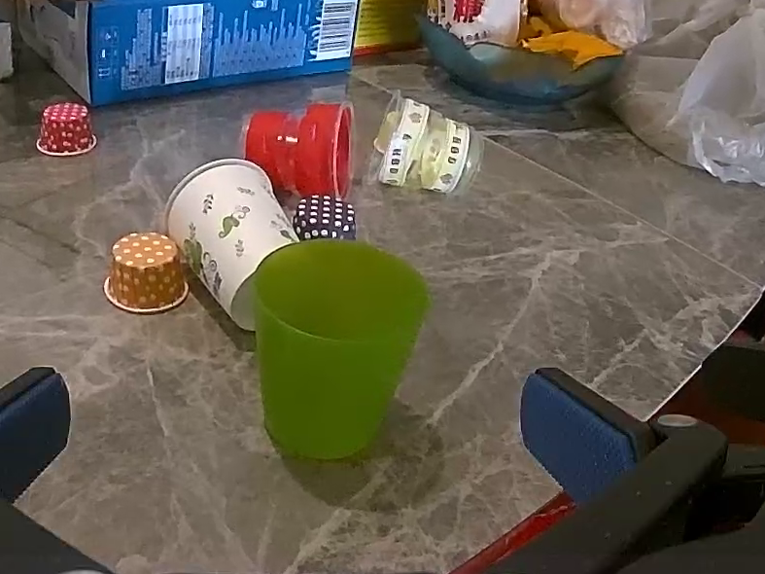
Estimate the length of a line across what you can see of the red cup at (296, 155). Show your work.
Actual size ≈ 5.6 cm
Edge pixels: (296, 193), (298, 113)
Apparent size = √((298 - 296)² + (193 - 113)²) = 80 px
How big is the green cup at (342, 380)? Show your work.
Actual size ≈ 10.0 cm
Edge pixels: (342, 240), (342, 457)
Apparent size = 457 - 240 = 217 px
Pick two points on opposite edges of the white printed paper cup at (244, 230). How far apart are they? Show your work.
Actual size ≈ 6.1 cm
Edge pixels: (195, 273), (278, 202)
Apparent size = √((278 - 195)² + (273 - 202)²) = 109 px
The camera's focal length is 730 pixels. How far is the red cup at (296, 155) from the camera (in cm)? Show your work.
Distance from the camera = focal length · actual size / apparent size = 730 · 5.6 / 80 = 51.1 cm
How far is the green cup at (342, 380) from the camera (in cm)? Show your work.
Distance from the camera = focal length · actual size / apparent size = 730 · 10.0 / 217 = 33.6 cm
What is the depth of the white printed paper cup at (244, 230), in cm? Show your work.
Distance from the camera = focal length · actual size / apparent size = 730 · 6.1 / 109 = 40.9 cm
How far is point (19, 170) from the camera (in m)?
0.542
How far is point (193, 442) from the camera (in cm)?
32.7
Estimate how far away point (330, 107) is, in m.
0.515
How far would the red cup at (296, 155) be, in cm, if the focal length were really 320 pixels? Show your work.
Distance from the camera = focal length · actual size / apparent size = 320 · 5.6 / 80 = 22.4 cm
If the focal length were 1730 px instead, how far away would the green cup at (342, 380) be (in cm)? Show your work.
Distance from the camera = focal length · actual size / apparent size = 1730 · 10.0 / 217 = 79.7 cm
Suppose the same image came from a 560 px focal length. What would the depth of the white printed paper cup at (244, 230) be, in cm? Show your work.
Distance from the camera = focal length · actual size / apparent size = 560 · 6.1 / 109 = 31.3 cm
